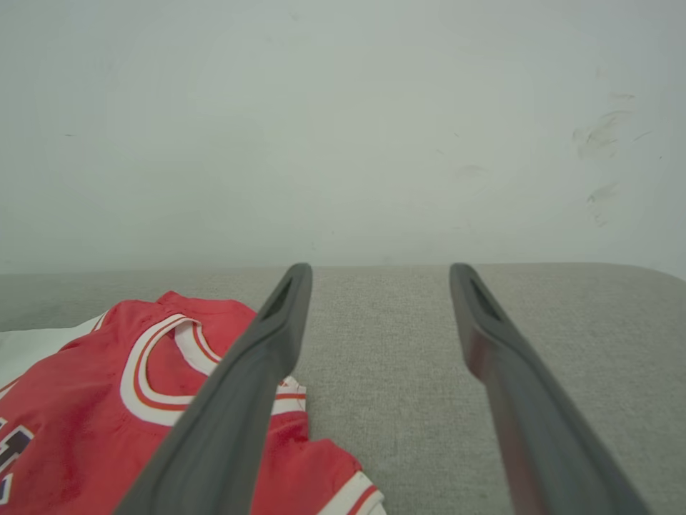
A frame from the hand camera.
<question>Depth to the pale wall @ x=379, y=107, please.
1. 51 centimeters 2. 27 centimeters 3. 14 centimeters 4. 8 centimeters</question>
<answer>1</answer>
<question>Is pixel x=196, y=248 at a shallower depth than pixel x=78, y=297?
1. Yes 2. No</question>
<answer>2</answer>
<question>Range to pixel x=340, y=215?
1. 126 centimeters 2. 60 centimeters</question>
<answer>2</answer>
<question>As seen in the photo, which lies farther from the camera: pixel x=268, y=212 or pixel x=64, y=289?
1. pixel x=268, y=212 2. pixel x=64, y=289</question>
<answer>1</answer>
